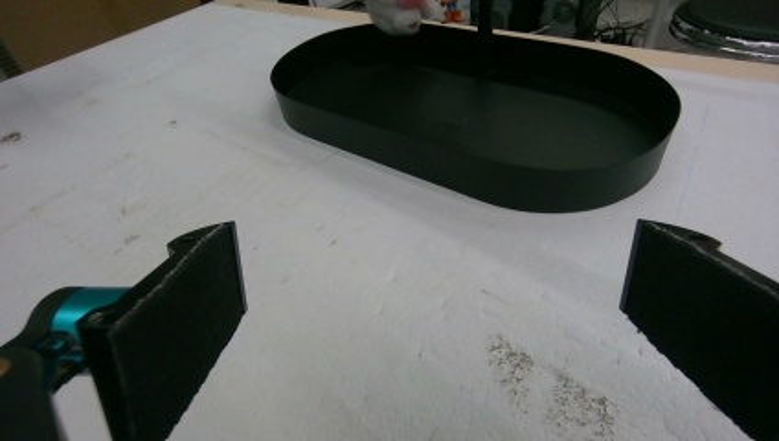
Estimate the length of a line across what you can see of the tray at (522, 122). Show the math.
Physical span ≈ 28.3 cm
Opposite edges: (272, 70), (663, 152)
Span in the image = √((663 − 272)² + (152 − 70)²) = 400 px
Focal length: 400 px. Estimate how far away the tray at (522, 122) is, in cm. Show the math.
Depth = focal length × physical span ÷ span in the image = 400 × 28.3 ÷ 400 = 28.3 cm
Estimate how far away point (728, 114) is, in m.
0.26
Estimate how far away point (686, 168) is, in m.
0.23
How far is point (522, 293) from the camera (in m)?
0.18
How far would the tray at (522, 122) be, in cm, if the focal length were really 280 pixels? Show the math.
Depth = focal length × physical span ÷ span in the image = 280 × 28.3 ÷ 400 = 19.8 cm
